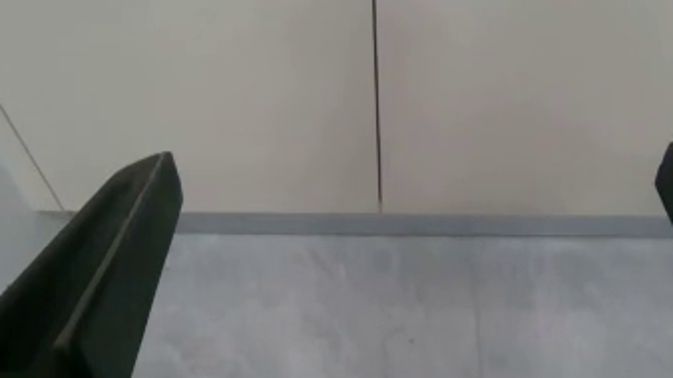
distance from camera to pixel <622, 193> ... 0.74 m
distance from camera to pixel <668, 359> ... 0.74 m
pixel <192, 263> ↔ pixel <484, 307> distance ... 0.38 m
pixel <562, 106> z distance from camera ... 0.65 m
